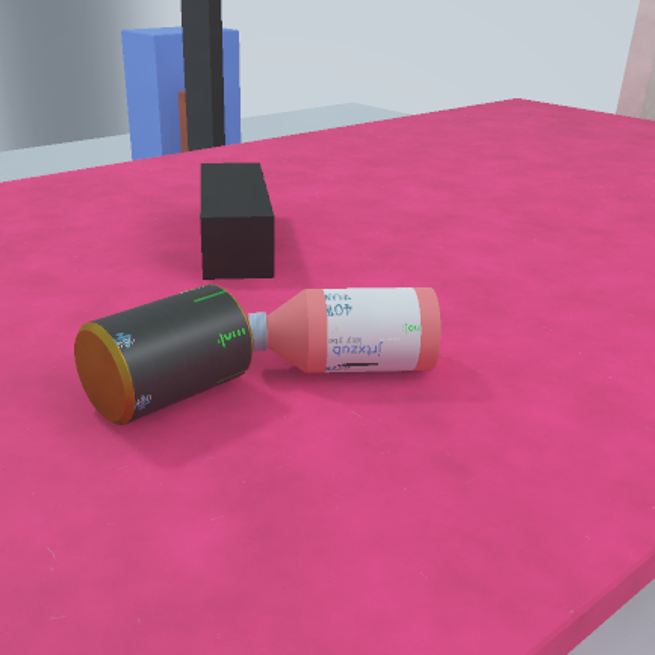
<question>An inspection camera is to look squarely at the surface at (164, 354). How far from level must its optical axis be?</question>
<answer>29 degrees</answer>
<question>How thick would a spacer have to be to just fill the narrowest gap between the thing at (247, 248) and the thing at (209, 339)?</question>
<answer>16.7 cm</answer>
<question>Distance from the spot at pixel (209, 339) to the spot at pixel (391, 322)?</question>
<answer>13.6 cm</answer>
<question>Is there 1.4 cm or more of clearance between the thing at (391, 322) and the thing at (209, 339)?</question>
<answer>No</answer>
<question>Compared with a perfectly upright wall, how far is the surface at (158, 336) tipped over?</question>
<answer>50 degrees</answer>
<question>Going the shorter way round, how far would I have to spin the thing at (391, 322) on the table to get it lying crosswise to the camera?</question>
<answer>6 degrees</answer>
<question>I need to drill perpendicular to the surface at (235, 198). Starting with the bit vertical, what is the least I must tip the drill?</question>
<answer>0 degrees</answer>
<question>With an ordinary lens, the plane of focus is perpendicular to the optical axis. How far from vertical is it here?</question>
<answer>26 degrees</answer>
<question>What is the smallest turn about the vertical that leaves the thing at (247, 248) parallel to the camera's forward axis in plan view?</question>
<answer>9 degrees</answer>
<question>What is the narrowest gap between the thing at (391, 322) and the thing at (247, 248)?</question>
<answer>15.9 cm</answer>
